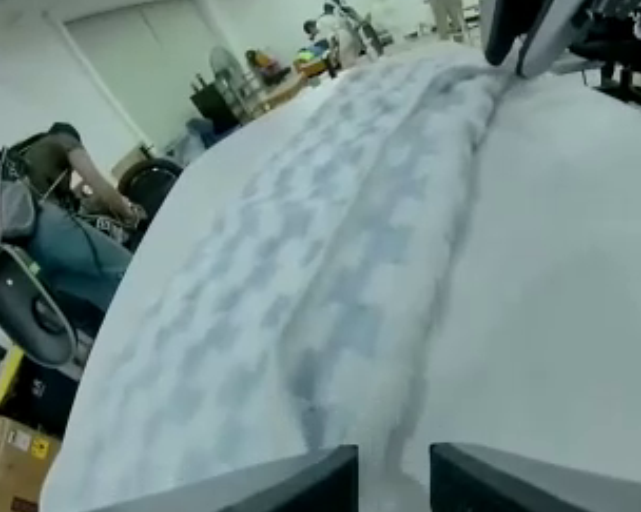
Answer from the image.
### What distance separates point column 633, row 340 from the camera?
0.087 metres.

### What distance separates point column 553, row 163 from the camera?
0.177 metres.

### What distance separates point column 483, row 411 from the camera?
0.103 metres.

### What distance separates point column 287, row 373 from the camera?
0.157 metres.

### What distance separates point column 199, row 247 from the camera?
0.316 metres.

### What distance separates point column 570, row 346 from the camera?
0.101 metres.

